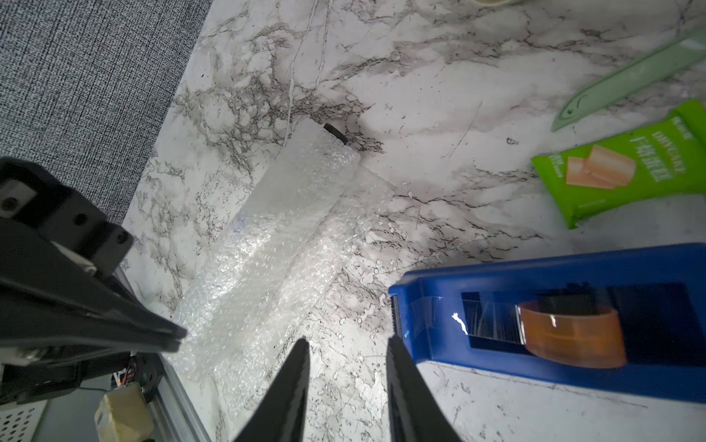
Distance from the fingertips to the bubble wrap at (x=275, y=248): 19 cm.
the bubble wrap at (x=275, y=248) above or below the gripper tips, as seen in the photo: Above.
